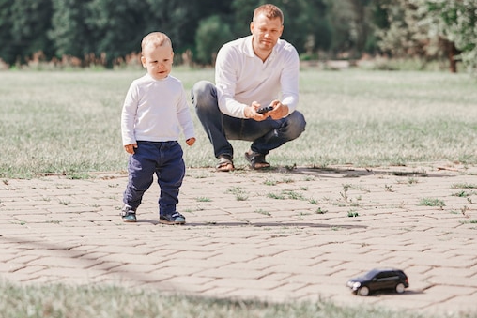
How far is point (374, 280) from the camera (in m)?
7.130
